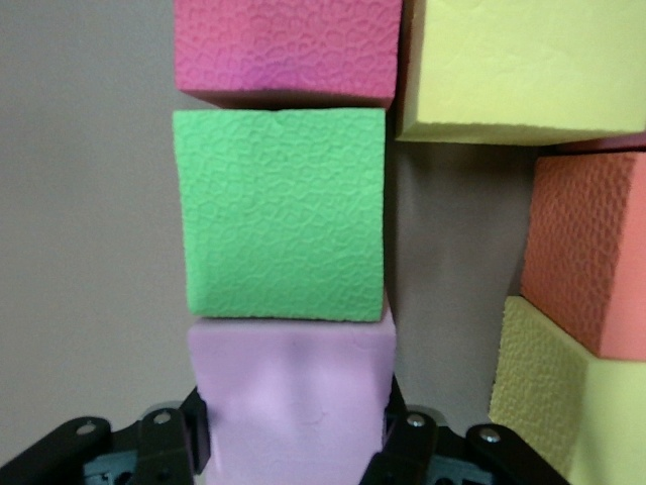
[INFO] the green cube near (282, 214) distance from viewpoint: 10.7 centimeters.
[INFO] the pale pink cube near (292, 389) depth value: 11.8 centimeters.
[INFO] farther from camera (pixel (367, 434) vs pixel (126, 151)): Pixel (126, 151).
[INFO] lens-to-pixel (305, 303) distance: 11.1 centimeters.
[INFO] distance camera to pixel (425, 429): 11.0 centimeters.
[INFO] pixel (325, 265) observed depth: 10.8 centimeters.
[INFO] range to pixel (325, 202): 10.6 centimeters.
